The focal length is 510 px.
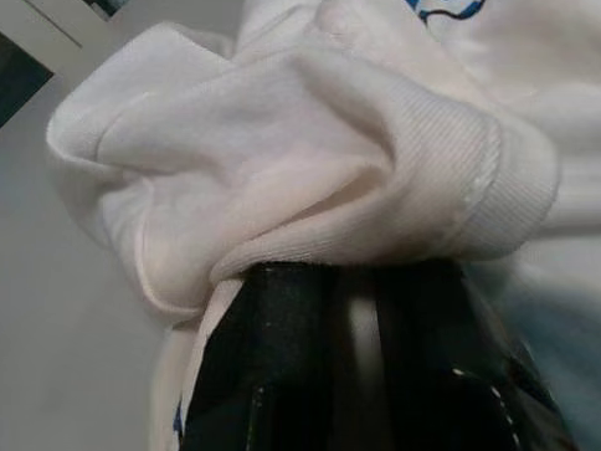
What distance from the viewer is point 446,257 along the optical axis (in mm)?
68

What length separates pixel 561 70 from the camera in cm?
10.3

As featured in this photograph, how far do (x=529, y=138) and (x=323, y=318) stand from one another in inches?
1.47

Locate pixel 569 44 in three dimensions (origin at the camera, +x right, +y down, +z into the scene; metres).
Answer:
(0.056, -0.038, 0.103)

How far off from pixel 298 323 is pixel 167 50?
8.9 centimetres

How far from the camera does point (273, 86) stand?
0.086 metres

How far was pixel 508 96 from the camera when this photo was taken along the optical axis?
0.347ft

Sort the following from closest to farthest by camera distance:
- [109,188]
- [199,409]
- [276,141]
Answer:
[199,409], [276,141], [109,188]

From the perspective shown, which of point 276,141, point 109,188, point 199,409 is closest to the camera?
point 199,409

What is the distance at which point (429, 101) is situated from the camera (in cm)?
6.7

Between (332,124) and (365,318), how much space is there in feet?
0.102

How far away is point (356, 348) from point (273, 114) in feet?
0.135

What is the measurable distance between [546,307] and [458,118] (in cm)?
4.0

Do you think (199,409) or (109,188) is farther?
(109,188)

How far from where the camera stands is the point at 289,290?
0.066 m

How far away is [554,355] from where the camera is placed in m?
0.084

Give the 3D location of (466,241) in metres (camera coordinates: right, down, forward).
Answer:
(0.021, 0.002, 0.066)

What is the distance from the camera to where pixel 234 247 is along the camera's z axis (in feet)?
0.271

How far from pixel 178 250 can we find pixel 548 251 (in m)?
0.068

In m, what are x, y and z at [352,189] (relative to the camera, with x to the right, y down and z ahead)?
(0.007, -0.005, 0.073)

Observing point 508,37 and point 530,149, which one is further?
point 508,37

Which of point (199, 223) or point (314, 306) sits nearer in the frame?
point (314, 306)

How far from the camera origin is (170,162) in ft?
0.343
